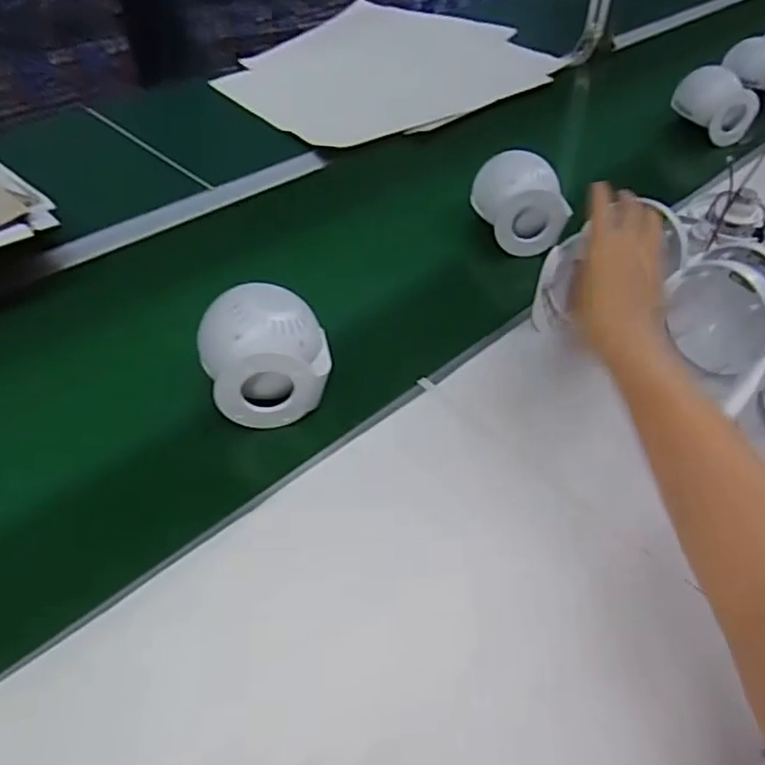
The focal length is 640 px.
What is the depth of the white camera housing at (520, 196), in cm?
78.6
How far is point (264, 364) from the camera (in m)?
0.535
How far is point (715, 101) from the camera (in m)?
0.980
